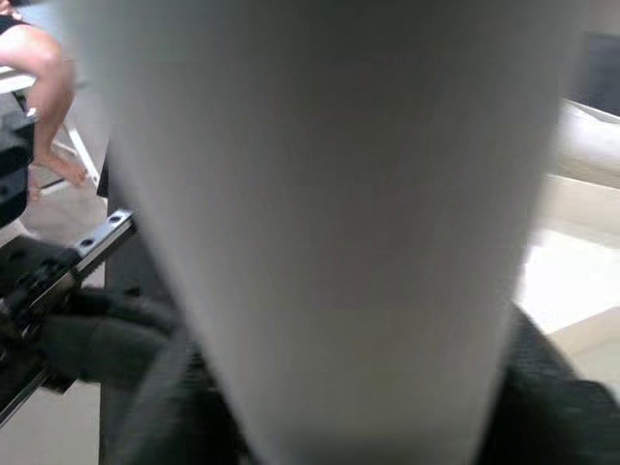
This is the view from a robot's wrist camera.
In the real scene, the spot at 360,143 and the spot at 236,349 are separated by 3.9 centimeters, point to point.
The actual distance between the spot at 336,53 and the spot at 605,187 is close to 27.7 centimeters.
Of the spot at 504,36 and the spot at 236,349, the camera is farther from the spot at 236,349.
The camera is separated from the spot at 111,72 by 4.3 centimeters.
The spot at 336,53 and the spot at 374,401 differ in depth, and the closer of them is the spot at 336,53.
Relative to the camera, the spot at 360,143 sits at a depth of 4.3 centimeters.
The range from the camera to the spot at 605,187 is 24.8 centimeters.
